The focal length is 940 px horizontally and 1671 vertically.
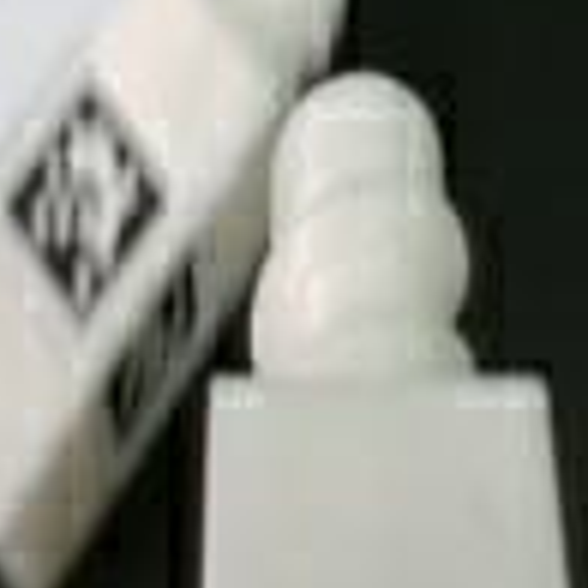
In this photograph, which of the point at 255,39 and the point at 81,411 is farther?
the point at 255,39

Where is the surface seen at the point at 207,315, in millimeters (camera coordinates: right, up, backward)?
(-16, -2, -172)

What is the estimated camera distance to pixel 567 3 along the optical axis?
20.6 cm

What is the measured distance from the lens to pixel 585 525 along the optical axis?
17.4cm

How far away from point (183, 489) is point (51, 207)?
0.04 metres

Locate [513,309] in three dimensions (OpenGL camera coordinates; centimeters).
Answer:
(4.3, -0.2, -18.5)

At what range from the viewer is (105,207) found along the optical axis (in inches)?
6.09

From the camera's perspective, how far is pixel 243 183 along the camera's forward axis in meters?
0.16

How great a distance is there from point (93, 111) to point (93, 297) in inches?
0.77

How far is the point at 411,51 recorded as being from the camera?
0.20m

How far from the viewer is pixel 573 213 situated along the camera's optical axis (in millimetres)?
191

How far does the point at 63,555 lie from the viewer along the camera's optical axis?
0.16 meters

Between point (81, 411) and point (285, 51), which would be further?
point (285, 51)

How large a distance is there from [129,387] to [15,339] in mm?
19

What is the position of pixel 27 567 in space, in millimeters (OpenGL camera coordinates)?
(-42, -24, -149)

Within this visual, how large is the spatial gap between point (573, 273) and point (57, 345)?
10.1cm

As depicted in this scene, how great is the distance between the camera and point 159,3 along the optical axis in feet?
0.54

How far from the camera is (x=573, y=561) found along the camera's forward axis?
0.17 metres

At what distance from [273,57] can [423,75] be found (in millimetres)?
42
